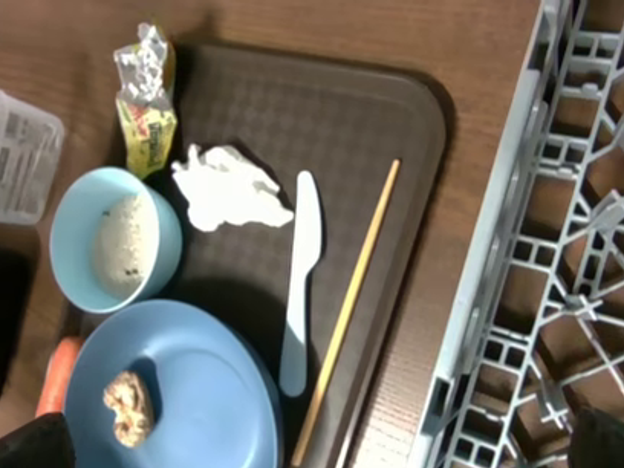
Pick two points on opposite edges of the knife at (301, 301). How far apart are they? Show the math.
Actual size ≈ 16.9 cm
Opposite edges: (292, 397), (313, 176)
Size in the image = √((313 − 292)² + (397 − 176)²) = 222 px
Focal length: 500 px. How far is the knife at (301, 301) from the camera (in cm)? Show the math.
Distance from the camera = focal length × actual size / size in the image = 500 × 16.9 / 222 = 38.1 cm
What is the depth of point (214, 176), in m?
0.394
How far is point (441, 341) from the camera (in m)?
0.344
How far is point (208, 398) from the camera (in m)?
0.408
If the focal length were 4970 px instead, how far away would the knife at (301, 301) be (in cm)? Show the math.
Distance from the camera = focal length × actual size / size in the image = 4970 × 16.9 / 222 = 378.3 cm
